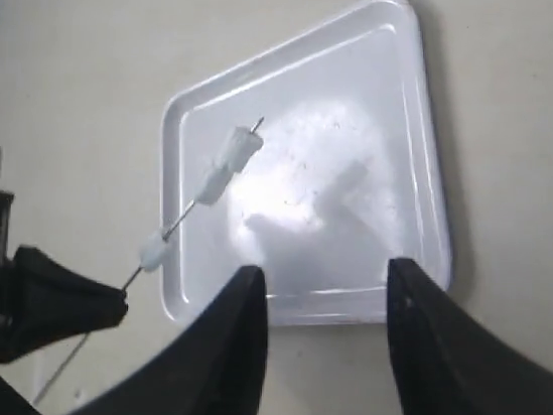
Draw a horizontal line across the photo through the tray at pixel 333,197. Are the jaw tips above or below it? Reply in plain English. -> In the photo, the jaw tips are below the tray at pixel 333,197.
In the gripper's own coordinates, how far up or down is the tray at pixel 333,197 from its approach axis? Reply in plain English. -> The gripper should go 6.1 centimeters down.
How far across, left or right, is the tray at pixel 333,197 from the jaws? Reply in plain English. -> 0.9 centimeters to the right, more or less.
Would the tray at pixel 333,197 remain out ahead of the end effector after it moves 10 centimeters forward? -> yes
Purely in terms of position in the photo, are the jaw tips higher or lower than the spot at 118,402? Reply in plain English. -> The jaw tips are higher in the photo.
